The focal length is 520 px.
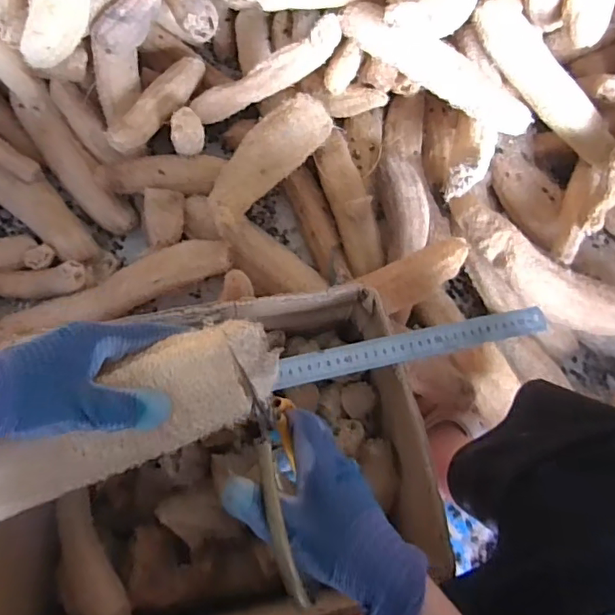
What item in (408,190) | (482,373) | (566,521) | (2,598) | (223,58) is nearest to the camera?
(566,521)

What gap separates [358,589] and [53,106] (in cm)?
91.7

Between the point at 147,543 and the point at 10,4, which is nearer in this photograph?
the point at 147,543

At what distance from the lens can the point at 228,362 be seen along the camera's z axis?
0.353m

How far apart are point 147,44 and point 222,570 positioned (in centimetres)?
90.1

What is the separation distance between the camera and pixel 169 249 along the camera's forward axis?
2.691ft

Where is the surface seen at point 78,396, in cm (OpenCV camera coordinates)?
(-14.1, 4.9, 33.9)

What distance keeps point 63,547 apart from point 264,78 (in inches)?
27.53

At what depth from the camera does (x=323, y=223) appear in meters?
0.899

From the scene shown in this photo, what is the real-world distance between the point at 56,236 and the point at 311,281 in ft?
1.440

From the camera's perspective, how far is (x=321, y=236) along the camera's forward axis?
2.942ft

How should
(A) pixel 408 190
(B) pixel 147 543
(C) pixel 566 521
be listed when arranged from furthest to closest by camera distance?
(A) pixel 408 190 → (B) pixel 147 543 → (C) pixel 566 521

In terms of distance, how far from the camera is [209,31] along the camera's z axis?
0.799 m

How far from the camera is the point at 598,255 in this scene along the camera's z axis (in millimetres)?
839

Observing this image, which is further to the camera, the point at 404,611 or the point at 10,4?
the point at 10,4

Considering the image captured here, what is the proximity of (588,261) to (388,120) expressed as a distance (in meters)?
0.423

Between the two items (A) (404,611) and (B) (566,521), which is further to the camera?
(B) (566,521)

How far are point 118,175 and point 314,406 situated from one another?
1.638 ft

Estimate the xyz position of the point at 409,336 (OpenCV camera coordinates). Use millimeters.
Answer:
(108, 22, 574)

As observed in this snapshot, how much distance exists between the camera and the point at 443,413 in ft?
2.569

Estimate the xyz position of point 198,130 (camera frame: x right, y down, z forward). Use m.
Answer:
(-0.178, -0.293, 0.803)

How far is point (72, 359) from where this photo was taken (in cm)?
34.8

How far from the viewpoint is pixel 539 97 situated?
0.815m
